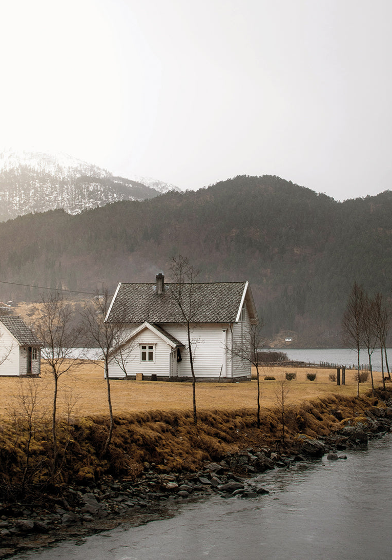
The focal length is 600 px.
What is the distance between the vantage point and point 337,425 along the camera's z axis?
3341 centimetres

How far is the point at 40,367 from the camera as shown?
168 feet

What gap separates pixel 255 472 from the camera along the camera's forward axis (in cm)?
2374

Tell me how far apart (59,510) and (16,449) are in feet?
8.72

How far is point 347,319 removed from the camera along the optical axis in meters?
59.4

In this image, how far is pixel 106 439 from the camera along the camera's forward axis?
2196 cm

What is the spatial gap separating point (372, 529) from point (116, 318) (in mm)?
32759

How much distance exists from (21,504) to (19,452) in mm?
2128

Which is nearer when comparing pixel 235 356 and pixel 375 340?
pixel 235 356

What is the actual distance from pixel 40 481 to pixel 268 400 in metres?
19.1

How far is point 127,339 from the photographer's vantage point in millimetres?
46508

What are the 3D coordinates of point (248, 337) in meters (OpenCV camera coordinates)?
(4.44, 4.85, 50.37)

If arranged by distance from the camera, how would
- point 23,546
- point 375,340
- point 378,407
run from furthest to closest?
point 375,340 → point 378,407 → point 23,546

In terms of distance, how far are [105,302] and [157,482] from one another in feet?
54.2

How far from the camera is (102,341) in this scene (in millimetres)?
30536

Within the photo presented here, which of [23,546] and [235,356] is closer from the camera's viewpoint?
[23,546]

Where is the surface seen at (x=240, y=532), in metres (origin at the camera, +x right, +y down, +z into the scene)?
(1.23, 6.99, 16.60)

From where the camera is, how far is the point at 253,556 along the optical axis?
1490cm

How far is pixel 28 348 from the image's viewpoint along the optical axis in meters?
45.7

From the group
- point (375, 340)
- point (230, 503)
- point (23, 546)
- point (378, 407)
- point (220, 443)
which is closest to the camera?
point (23, 546)

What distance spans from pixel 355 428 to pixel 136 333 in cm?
1988

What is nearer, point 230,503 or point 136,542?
point 136,542

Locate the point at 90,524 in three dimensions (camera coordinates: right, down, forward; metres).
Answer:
(-2.95, 6.89, 16.92)
